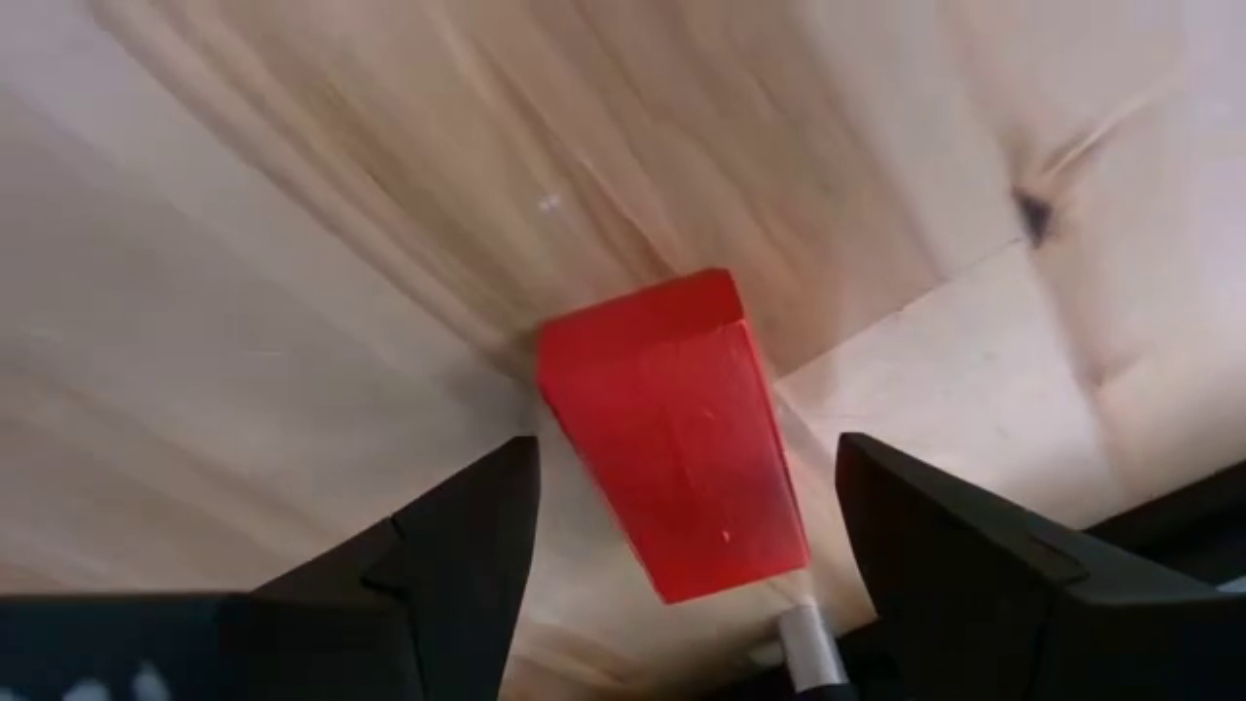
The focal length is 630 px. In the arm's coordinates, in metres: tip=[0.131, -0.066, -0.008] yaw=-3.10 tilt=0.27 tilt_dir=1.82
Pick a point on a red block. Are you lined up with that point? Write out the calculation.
Red block: at (674, 439)
Going straight down, the gripper lands at: (695, 459)
Offset right in the image ≈ -0.005 m
Offset up in the image ≈ 0.013 m
Image right, in the arm's axes = (cos(yaw), sin(yaw)) = (cos(-3.10), sin(-3.10)) = (-0.999, -0.042)
Image up, in the arm's axes = (-sin(yaw), cos(yaw)) = (0.042, -0.999)
Move = offset right × image right + offset up × image up = -0.005 × (-0.999, -0.042) + 0.013 × (0.042, -0.999) = (0.006, -0.013) m
Target = tip + move = (0.131, -0.066) + (0.006, -0.013) = (0.137, -0.079) m
Length of the move = √(0.006² + (-0.013)²) = 0.014 m
Lined up (within 0.02 m)? 0.014 < 0.02, so yes
